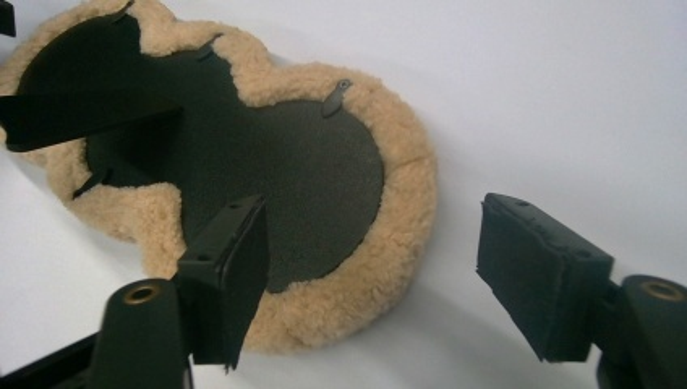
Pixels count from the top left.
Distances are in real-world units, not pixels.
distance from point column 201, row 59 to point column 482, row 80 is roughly 5.9 inches
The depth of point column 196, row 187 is 6.2 inches.
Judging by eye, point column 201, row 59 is 7.5 inches from the camera.
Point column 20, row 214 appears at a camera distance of 8.2 inches.
